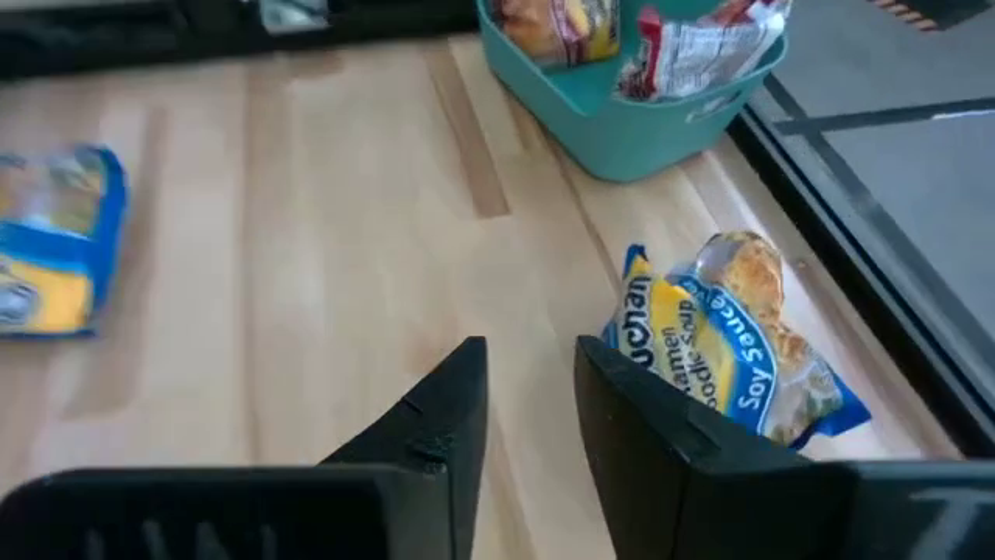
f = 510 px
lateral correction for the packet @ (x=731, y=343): Right.
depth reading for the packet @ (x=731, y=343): 22.1 cm.
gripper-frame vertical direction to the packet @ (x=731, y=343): Down.
